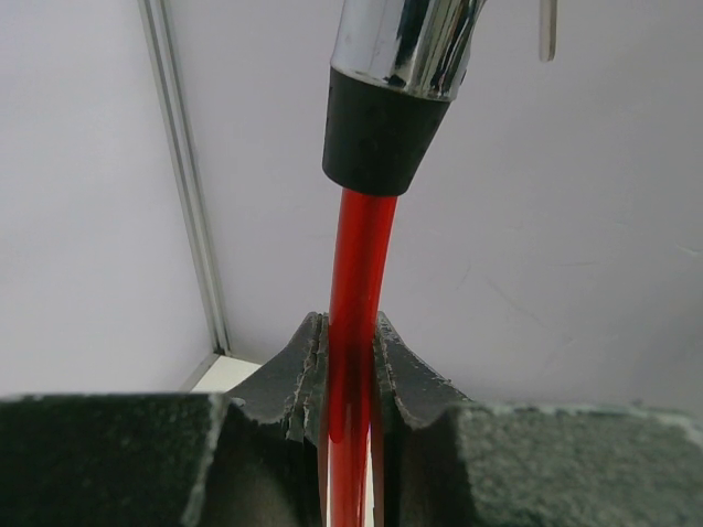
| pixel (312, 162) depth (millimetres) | 668 |
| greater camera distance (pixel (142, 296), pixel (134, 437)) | pixel (142, 296) |
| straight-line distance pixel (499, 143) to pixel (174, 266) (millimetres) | 569 |
